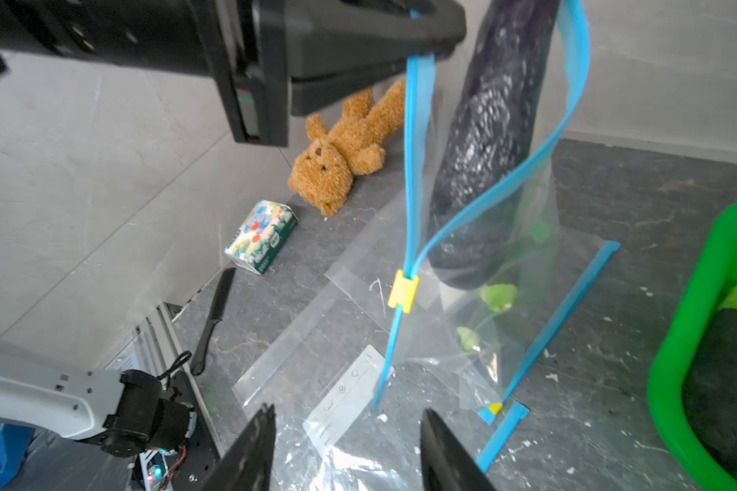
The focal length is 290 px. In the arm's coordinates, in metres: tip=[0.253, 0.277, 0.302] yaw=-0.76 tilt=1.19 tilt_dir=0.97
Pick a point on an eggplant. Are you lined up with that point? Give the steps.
Eggplant: pixel (488, 133)
Going straight down, the gripper lands at: (450, 488)
Error right in the picture ≈ 0.068 m
Error up in the picture ≈ 0.088 m
Picture right, in the arm's axes = (cos(yaw), sin(yaw)) = (cos(-0.76), sin(-0.76)) = (0.725, -0.689)
Picture up, in the arm's axes = (-sin(yaw), cos(yaw)) = (0.689, 0.725)
Move = error right * picture right + error up * picture up = 0.068 * (0.725, -0.689) + 0.088 * (0.689, 0.725) = (0.110, 0.017) m
Goal = tip + move = (0.253, 0.277) + (0.110, 0.017) = (0.363, 0.294) m
Distance to move = sqrt(0.110^2 + 0.017^2) = 0.111 m
Lined up (within 0.02 m)? 0.111 >= 0.02, so no
